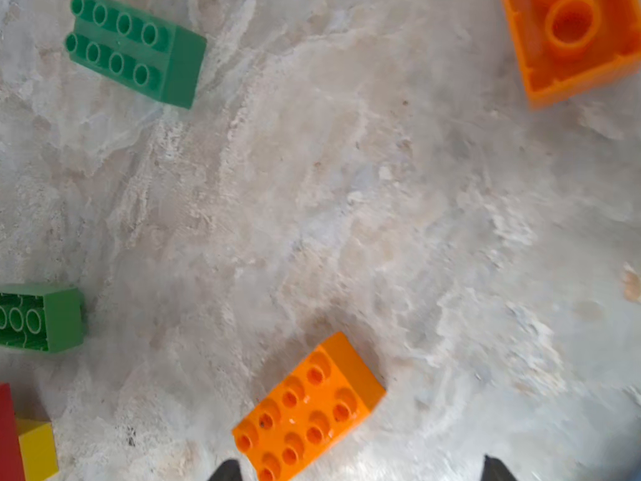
Gripper needs clearance from the yellow brick at x=34, y=432. Right or left?
right
Does forward motion of 2 in put the gripper's fingertips on the far side of the point level with the yellow brick at x=34, y=432?
no
